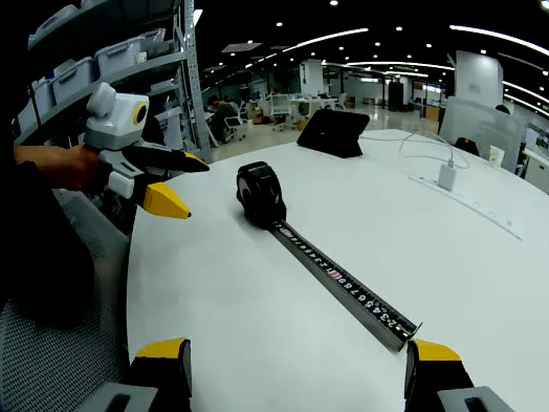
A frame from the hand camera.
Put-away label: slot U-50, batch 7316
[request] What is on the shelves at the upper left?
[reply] Plastic storage bins
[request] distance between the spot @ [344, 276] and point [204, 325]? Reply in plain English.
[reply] It's about 15.2cm.
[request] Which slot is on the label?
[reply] The label gives slot U-50.
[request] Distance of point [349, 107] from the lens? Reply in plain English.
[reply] 485.0cm.
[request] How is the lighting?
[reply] The tabletop is brightly lit, while the ceiling and left side are quite dark.
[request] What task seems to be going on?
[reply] Someone with hand-held grippers seems to be handling a tape measure on a white table.
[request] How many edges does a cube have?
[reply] A cube has 12 edges.
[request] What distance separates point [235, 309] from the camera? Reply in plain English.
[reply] Estimated at 20.5cm.
